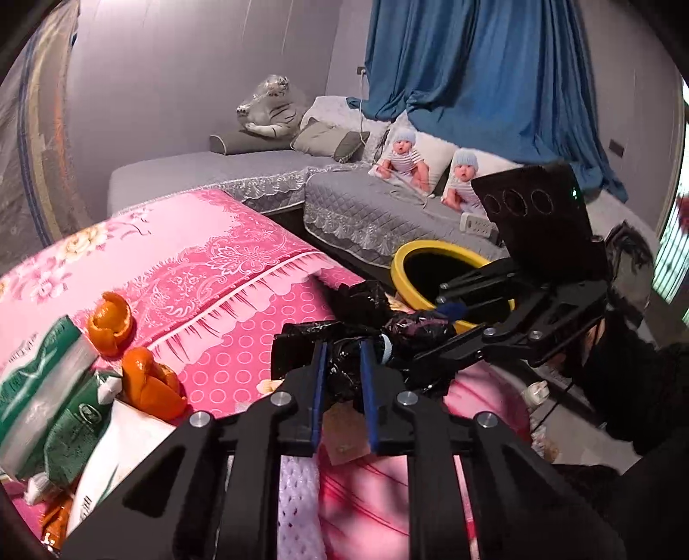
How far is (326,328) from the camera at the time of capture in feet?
0.444

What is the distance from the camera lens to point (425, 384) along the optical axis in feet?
0.429

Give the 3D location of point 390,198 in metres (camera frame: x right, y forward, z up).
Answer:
(0.202, 1.124, 0.359)

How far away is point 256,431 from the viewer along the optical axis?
62 mm

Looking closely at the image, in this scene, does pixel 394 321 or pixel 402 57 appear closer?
pixel 394 321

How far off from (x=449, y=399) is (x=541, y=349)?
134 mm

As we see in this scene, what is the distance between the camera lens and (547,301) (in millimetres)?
130

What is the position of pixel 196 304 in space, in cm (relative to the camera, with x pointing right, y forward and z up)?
(-16.5, 26.1, -2.8)

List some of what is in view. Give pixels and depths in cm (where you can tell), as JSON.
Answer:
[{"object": "grey sofa", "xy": [366, 202], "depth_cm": 109.4}, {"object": "pink bedspread", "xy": [193, 258], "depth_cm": 32.6}, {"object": "yellow-rimmed bin", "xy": [435, 262], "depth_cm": 57.0}, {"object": "crumpled black plastic bag", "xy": [344, 340], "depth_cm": 13.0}, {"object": "white foam net", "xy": [297, 508]}]

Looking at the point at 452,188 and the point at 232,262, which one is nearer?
the point at 232,262

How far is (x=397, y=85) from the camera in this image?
5.087 feet

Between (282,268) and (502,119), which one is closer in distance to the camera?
(282,268)

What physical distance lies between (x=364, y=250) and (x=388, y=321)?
3.399 ft

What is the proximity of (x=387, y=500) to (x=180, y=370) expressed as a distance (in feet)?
0.661

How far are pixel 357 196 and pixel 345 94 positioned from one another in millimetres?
1632

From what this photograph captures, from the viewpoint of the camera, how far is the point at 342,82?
1.986 m

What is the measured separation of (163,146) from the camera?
4.429 feet

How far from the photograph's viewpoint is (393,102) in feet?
5.167
